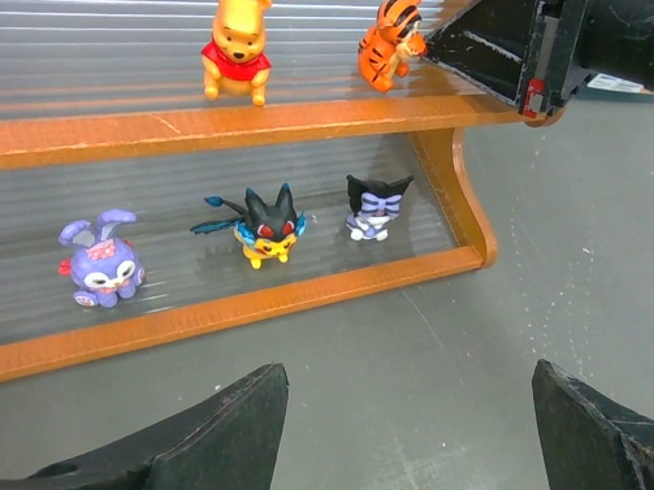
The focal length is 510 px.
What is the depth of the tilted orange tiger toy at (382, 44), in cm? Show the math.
Physical size ≈ 3.5 cm
Opposite edges: (359, 44), (425, 44)
Apparent size = 425 - 359 = 66 px
Depth = focal length * physical size / apparent size = 510 * 3.5 / 66 = 27.0 cm
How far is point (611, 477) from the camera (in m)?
0.090
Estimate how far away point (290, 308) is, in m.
0.369
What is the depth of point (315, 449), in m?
0.351
